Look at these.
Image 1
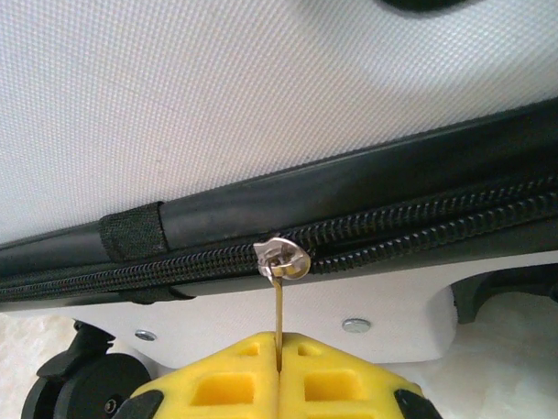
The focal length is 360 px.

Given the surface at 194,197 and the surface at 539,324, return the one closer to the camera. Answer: the surface at 194,197
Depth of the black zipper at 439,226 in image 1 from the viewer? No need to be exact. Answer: approx. 81 millimetres
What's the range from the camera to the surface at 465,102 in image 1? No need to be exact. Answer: approx. 70 millimetres
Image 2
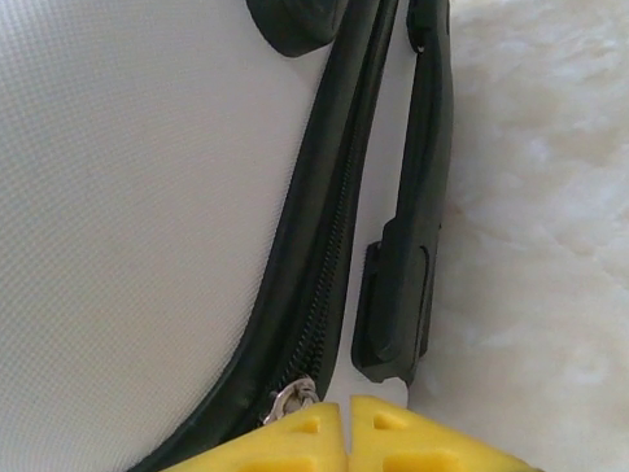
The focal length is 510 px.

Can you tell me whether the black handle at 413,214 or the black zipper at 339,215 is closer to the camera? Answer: the black zipper
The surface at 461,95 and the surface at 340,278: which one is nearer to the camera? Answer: the surface at 340,278
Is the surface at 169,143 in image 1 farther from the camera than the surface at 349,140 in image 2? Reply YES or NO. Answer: NO
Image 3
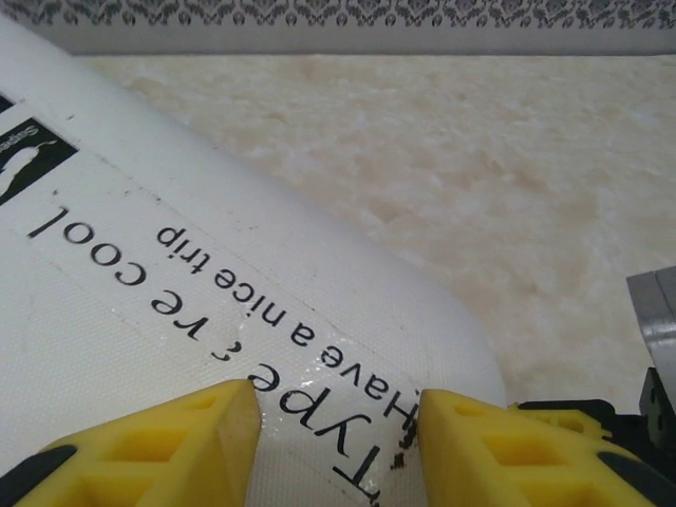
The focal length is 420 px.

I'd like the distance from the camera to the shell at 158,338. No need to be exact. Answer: approx. 112 millimetres
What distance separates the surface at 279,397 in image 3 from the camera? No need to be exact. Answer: approx. 108 millimetres
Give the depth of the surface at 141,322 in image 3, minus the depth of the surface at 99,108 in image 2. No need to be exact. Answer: 20 millimetres
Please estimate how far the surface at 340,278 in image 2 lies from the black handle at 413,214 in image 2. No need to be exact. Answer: approx. 37 millimetres
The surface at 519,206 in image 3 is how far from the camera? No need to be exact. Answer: approx. 379 millimetres
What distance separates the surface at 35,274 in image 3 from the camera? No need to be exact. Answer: approx. 117 millimetres
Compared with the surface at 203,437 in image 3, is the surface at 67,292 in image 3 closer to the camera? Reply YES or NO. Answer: NO
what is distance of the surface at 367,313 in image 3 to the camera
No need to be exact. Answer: approx. 123 millimetres
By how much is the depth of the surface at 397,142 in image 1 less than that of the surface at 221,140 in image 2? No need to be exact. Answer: 36 millimetres
